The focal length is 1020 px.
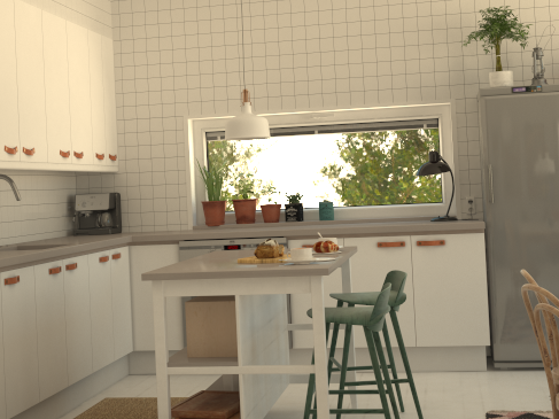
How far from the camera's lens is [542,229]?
6.34m

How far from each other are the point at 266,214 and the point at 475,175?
1.45m

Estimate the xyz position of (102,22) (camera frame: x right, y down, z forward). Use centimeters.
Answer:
(-125, -132, 708)

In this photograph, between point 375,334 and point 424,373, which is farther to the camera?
point 424,373

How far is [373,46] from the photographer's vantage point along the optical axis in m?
6.99

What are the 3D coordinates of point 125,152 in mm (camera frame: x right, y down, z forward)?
(-1110, -414, 7287)

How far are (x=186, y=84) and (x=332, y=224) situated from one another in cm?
143

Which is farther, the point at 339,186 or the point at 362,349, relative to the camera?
the point at 339,186

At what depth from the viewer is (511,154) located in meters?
6.36

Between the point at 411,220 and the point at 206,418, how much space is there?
9.87 feet

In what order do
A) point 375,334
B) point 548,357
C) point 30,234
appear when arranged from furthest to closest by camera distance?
point 30,234
point 375,334
point 548,357

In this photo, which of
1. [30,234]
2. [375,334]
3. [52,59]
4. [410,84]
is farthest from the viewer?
[410,84]

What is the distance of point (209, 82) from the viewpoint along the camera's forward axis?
7.18 meters

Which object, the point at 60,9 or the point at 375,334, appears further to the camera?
the point at 60,9

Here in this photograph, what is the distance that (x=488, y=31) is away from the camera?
6424 mm

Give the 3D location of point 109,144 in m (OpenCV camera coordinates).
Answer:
(-1.20, -0.46, 7.11)

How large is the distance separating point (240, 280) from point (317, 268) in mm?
334

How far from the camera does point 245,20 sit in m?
7.13

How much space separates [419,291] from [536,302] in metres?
0.71

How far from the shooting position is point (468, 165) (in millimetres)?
6913

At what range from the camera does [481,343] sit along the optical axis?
6.39m

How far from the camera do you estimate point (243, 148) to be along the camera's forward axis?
24.1 feet

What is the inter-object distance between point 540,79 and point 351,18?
4.47 ft
